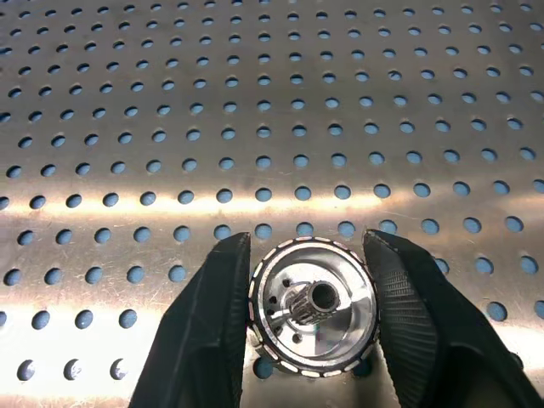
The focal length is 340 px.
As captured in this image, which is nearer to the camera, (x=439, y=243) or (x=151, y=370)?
(x=151, y=370)

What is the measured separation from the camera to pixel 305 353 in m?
0.091

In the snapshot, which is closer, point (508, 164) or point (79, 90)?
point (508, 164)

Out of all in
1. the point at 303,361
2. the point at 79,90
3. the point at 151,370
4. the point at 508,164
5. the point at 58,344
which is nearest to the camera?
the point at 151,370

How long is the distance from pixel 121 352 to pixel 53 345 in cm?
2.6

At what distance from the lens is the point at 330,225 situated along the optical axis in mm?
142

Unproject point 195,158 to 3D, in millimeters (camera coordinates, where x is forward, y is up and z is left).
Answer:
(160, 21, 34)

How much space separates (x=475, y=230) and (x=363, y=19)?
140 mm

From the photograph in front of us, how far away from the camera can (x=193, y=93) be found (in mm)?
180

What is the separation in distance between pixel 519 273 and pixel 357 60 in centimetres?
13.0

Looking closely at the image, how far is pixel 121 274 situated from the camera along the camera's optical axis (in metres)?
0.135

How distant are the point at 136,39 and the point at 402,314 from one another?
20.9 centimetres

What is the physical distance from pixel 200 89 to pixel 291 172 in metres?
0.071

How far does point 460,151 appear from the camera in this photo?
0.157 metres

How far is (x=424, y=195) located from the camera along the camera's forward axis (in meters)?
0.147

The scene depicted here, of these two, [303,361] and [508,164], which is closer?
[303,361]

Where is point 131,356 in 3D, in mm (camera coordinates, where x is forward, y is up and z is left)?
(121, -55, 49)

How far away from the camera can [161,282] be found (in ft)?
0.436

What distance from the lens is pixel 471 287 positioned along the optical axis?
129 mm

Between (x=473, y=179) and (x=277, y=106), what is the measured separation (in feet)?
0.322

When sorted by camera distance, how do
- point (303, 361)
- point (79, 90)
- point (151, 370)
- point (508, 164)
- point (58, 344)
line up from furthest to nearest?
point (79, 90) > point (508, 164) > point (58, 344) > point (303, 361) > point (151, 370)

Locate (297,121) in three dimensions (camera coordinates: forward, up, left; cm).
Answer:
(16.8, 4.0, -1.5)

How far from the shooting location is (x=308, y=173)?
0.154m
